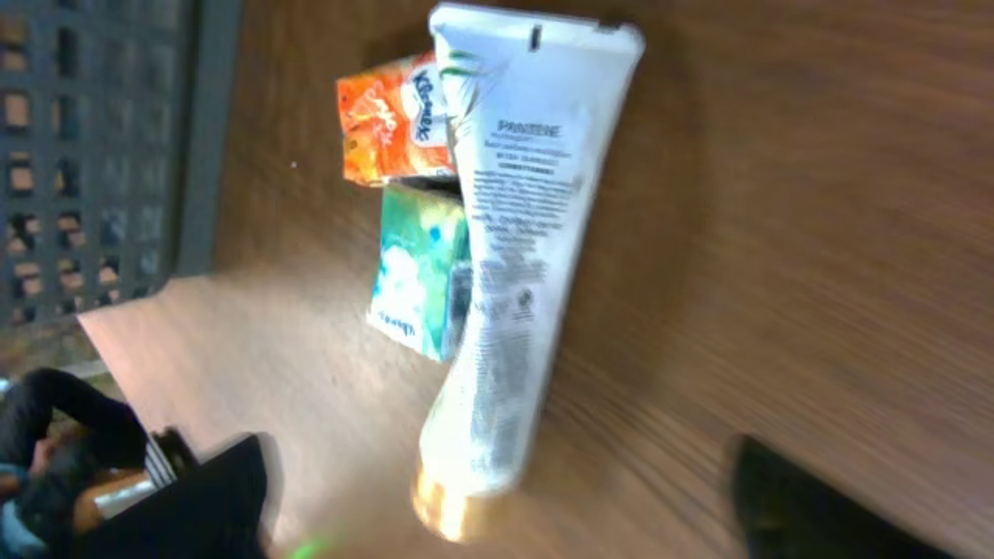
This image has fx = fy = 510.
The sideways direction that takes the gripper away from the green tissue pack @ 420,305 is right.
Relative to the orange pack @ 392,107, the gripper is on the right.
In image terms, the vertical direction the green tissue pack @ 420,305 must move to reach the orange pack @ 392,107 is up.
